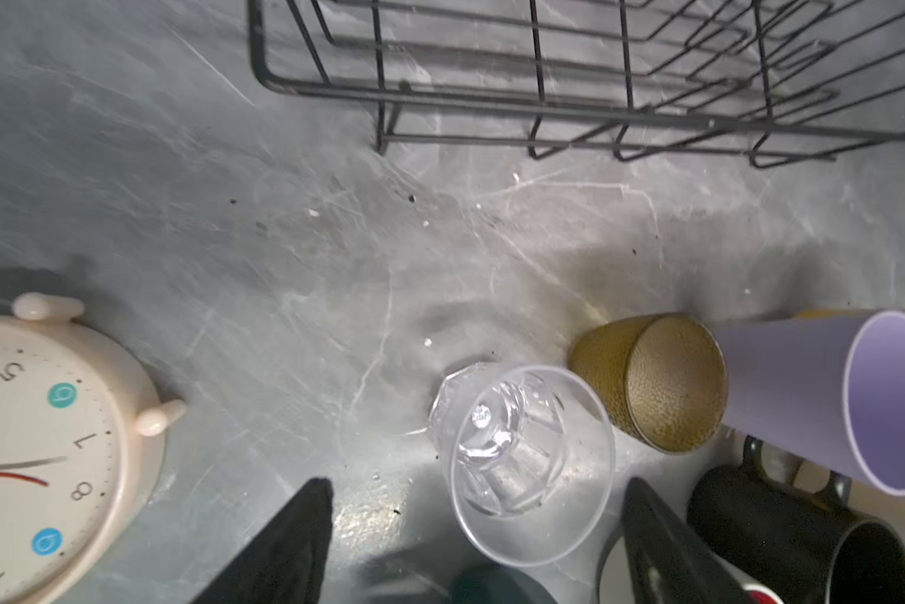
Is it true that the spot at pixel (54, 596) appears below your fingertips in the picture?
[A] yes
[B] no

[A]

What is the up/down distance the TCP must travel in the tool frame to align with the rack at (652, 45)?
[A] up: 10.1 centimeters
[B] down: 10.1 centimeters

[A]

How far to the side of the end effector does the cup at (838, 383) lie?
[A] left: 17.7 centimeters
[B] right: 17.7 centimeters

[B]

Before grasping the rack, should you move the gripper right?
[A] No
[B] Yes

[B]

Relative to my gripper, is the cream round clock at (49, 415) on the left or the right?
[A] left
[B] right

[A]

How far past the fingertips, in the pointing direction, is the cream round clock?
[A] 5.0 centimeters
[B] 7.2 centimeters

[B]

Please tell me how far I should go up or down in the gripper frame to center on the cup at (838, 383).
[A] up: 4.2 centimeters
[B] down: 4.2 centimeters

[B]

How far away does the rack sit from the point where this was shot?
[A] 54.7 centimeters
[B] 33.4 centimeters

[B]

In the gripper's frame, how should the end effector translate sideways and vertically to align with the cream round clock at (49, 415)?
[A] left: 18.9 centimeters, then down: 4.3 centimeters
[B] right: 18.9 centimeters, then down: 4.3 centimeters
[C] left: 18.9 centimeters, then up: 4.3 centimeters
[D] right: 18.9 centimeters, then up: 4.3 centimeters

[A]

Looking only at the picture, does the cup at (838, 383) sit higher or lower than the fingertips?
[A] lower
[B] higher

[B]

